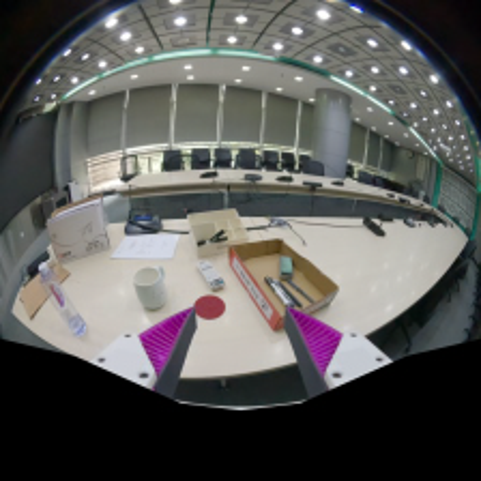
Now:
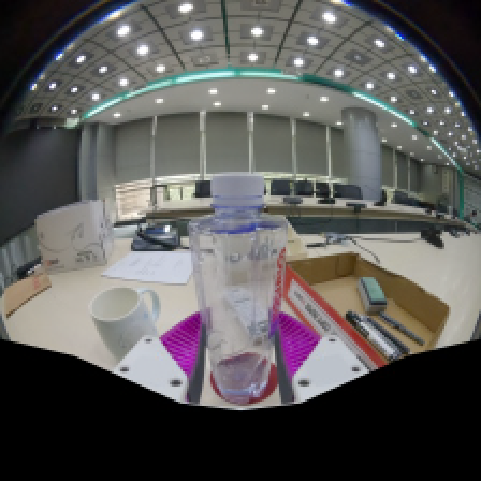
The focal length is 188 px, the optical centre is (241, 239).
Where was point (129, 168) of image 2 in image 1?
[101, 141]
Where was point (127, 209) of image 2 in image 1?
[97, 181]
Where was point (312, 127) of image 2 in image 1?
[283, 101]
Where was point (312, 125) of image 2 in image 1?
[284, 99]
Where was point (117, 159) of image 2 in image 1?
[89, 134]
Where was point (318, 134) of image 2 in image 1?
[289, 107]
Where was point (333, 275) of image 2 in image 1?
[264, 253]
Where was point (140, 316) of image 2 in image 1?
[160, 281]
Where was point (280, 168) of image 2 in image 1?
[247, 138]
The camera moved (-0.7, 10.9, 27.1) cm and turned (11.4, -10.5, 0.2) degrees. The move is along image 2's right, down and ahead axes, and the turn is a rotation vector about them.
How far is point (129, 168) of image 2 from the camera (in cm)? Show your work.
Same point in image 1: (101, 141)
Lens distortion: too large to triangulate
Estimated depth ~ 434.3 cm
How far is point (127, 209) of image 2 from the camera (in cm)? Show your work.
Same point in image 1: (97, 181)
Lens distortion: too large to triangulate
Estimated depth ~ 475.8 cm
